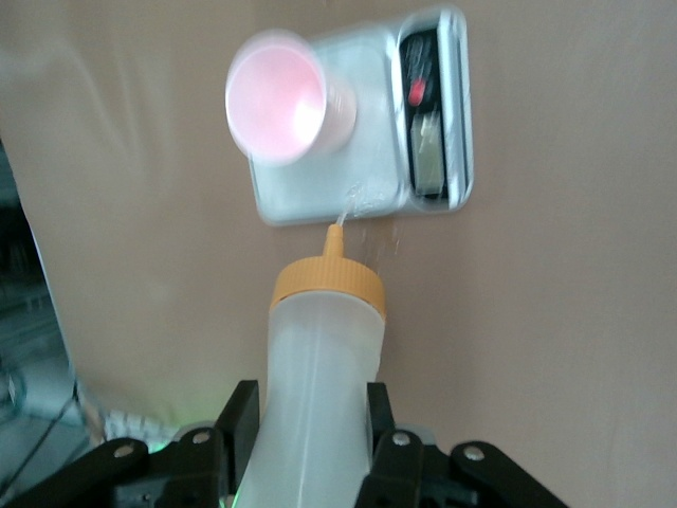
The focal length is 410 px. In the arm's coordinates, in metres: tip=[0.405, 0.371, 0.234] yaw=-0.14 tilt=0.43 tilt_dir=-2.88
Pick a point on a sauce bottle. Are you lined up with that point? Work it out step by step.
Sauce bottle: at (323, 361)
Going straight down, the gripper lands at: (314, 404)
Gap right in the picture ≈ 0.004 m
Gap up in the picture ≈ 0.018 m
Picture right, in the arm's axes = (cos(yaw), sin(yaw)) = (cos(-0.14), sin(-0.14)) = (0.990, -0.140)
Picture up, in the arm's axes = (-sin(yaw), cos(yaw)) = (0.140, 0.990)
Move = gap right · picture right + gap up · picture up = 0.004 · (0.990, -0.140) + 0.018 · (0.140, 0.990) = (0.006, 0.017) m
Goal = tip + move = (0.405, 0.371) + (0.006, 0.017) = (0.411, 0.388) m
Length of the move = √(0.006² + 0.017²) = 0.018 m
Lined up (within 0.02 m)? 0.018 < 0.02, so yes
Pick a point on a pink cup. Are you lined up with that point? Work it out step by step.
Pink cup: at (277, 94)
Going straight down, the gripper lands at: (314, 404)
Gap right in the picture ≈ -0.093 m
Gap up in the picture ≈ 0.132 m
Picture right, in the arm's axes = (cos(yaw), sin(yaw)) = (cos(-0.14), sin(-0.14)) = (0.990, -0.140)
Picture up, in the arm's axes = (-sin(yaw), cos(yaw)) = (0.140, 0.990)
Move = gap right · picture right + gap up · picture up = -0.093 · (0.990, -0.140) + 0.132 · (0.140, 0.990) = (-0.074, 0.144) m
Goal = tip + move = (0.405, 0.371) + (-0.074, 0.144) = (0.331, 0.515) m
Length of the move = √((-0.074)² + 0.144²) = 0.162 m
Lined up (within 0.02 m)? 0.162 ≥ 0.02, so no
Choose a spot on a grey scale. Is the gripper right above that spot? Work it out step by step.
Grey scale: at (423, 126)
Going straight down, the gripper lands at: (314, 404)
Gap right in the picture ≈ -0.005 m (measured in the arm's xy plane; from this camera angle, the point appears right of the landing spot)
Gap up in the picture ≈ 0.110 m
Picture right, in the arm's axes = (cos(yaw), sin(yaw)) = (cos(-0.14), sin(-0.14)) = (0.990, -0.140)
Picture up, in the arm's axes = (-sin(yaw), cos(yaw)) = (0.140, 0.990)
Move = gap right · picture right + gap up · picture up = -0.005 · (0.990, -0.140) + 0.110 · (0.140, 0.990) = (0.010, 0.110) m
Goal = tip + move = (0.405, 0.371) + (0.010, 0.110) = (0.415, 0.481) m
Length of the move = √(0.010² + 0.110²) = 0.110 m
Lined up (within 0.02 m)? 0.110 ≥ 0.02, so no
